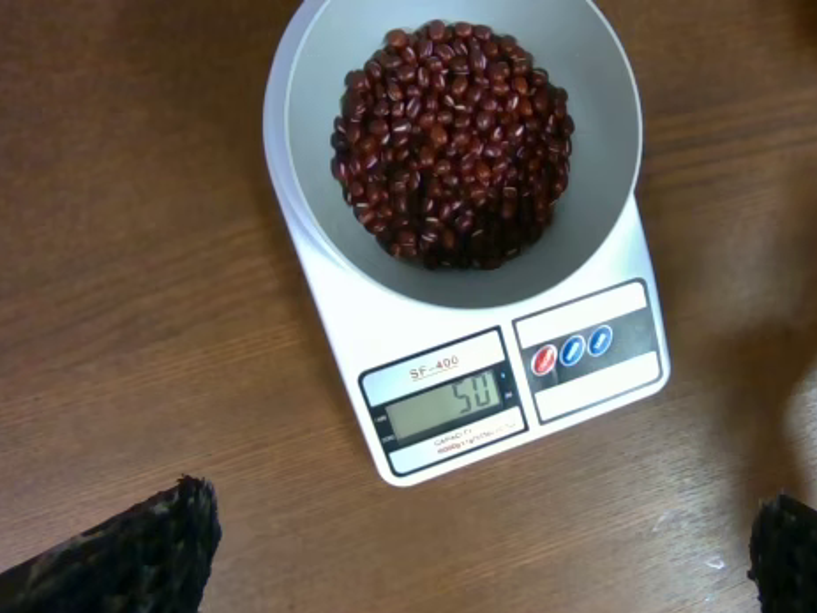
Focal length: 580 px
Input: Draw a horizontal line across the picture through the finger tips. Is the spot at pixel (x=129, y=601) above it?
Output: no
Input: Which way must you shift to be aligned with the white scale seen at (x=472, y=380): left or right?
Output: left
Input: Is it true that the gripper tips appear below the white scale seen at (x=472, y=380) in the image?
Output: yes
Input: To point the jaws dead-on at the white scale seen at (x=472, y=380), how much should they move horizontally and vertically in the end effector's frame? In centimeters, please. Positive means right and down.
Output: -1.1, 7.1
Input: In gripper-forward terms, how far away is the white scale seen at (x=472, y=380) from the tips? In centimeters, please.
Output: 15.6
